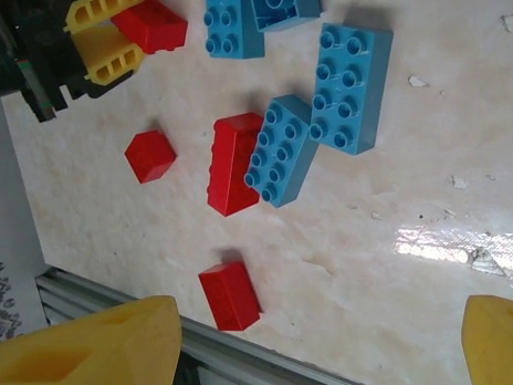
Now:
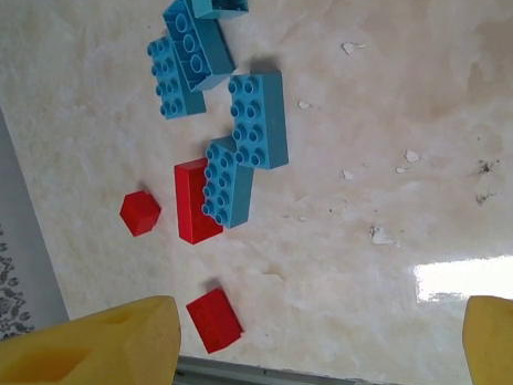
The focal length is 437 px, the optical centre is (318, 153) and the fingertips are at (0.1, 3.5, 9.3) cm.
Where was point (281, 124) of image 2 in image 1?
[377, 99]
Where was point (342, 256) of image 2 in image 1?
[421, 269]
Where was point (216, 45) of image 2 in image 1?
out of view
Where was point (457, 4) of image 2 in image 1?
out of view
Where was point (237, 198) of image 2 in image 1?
[294, 175]
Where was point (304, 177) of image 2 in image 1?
[393, 169]
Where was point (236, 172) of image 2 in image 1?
[302, 145]
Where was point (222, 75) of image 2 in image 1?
[307, 19]
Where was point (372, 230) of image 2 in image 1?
[474, 253]
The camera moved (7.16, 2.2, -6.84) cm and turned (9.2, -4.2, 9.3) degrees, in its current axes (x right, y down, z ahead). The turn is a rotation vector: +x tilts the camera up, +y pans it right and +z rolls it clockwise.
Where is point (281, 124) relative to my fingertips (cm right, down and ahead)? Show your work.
Match in image 1: (377, 99)
Lens distortion: small
With the camera's turn undone = (377, 99) rotated by (-9.2, 4.2, -9.3) degrees = (405, 157)
Parallax in x = 405 - 281 = 124 px
Pixels from centre = 405 - 318 = 87 px
Depth = (focal length × move right - pixels from centre × move ahead) / parallax = (437 × 7.16 - 87 × (-6.84)) / 124 = (3128.92 - (-595.08)) / 124 = 3724 / 124 = 30.0 cm
Right of the camera = (x - centre x) × depth / focal length = (281 - 318) × 30.0 / 437 = -2.5 cm
Down from the camera = (y - centre y) × depth / focal length = (124 - 153) × 30.0 / 437 = -2.0 cm
Offset = (right, down, depth) - fingertips = (-2.5, -2.0, 30.0) - (0.1, 3.5, 9.3) = (-2.6, -5.5, 20.7) cm
Is that point where the fingertips would close? no
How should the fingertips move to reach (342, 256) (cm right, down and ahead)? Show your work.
Match in image 1: (421, 269)
Lens distortion: small
With the camera's turn undone = (421, 269) rotated by (-9.2, 4.2, -9.3) degrees = (487, 329)
Parallax in x = 487 - 342 = 145 px
Pixels from centre = 487 - 318 = 169 px
Depth = (focal length × move right - pixels from centre × move ahead) / parallax = (437 × 7.16 - 169 × (-6.84)) / 145 = (3128.92 - (-1155.96)) / 145 = 4284.88 / 145 = 29.6 cm
Right of the camera = (x - centre x) × depth / focal length = (342 - 318) × 29.6 / 437 = 1.6 cm
Down from the camera = (y - centre y) × depth / focal length = (256 - 153) × 29.6 / 437 = 7.0 cm
Offset = (right, down, depth) - fingertips = (1.6, 7.0, 29.6) - (0.1, 3.5, 9.3) = (1.5, 3.5, 20.3) cm
Is that point where the fingertips would close? no
